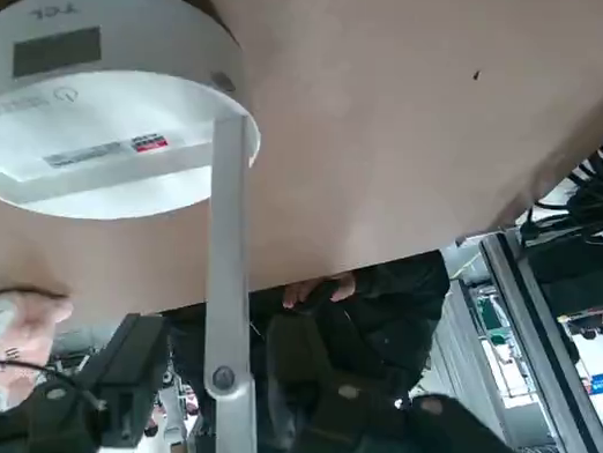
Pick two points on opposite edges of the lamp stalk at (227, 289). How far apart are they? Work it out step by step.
Real span ≈ 1.3 cm
Edge pixels: (206, 291), (248, 289)
Span in pixels = √((248 - 206)² + (291 - 289)²) = 42 px
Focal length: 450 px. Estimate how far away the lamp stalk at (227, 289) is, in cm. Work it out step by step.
Distance from the camera = focal length × real span / span in pixels = 450 × 1.3 / 42 = 13.9 cm
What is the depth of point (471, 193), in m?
0.432
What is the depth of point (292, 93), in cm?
22.6
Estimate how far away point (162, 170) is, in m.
0.203
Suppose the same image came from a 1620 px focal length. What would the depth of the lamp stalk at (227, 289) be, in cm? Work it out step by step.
Distance from the camera = focal length × real span / span in pixels = 1620 × 1.3 / 42 = 50.1 cm
